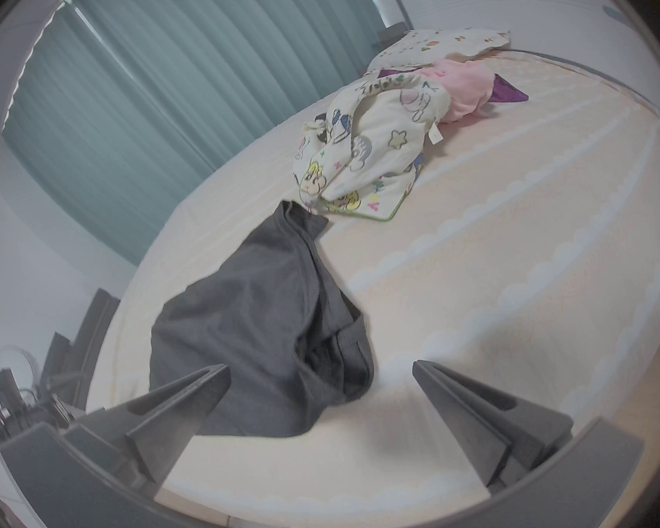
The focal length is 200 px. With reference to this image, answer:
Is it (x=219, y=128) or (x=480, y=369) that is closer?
(x=480, y=369)

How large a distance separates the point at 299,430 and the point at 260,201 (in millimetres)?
374

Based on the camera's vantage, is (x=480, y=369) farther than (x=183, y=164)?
No

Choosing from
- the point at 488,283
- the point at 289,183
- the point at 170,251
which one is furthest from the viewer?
the point at 170,251

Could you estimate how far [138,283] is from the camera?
59.2cm

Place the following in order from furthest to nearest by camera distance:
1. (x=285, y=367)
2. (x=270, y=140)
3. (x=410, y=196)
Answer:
(x=270, y=140) > (x=410, y=196) > (x=285, y=367)

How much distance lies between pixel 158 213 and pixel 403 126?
2.131 m

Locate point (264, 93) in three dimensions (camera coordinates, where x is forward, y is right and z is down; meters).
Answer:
(1.096, -0.436, -1.189)

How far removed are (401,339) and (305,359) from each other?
64 mm

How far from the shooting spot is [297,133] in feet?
1.957

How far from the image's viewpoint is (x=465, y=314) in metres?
0.112

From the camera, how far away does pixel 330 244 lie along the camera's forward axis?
209mm

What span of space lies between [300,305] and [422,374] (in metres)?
0.101

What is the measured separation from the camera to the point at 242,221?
0.356 meters

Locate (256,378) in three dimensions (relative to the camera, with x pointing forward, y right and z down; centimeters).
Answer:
(13.9, -5.7, 9.1)

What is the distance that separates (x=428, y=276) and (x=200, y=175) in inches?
71.72

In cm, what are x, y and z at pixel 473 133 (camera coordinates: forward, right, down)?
(21.0, 19.5, -17.5)

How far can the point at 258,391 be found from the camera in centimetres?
13.4

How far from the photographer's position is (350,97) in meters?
0.176

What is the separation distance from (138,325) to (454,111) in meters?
0.752

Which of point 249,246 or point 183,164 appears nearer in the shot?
point 249,246

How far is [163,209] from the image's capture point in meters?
1.453

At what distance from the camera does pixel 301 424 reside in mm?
112
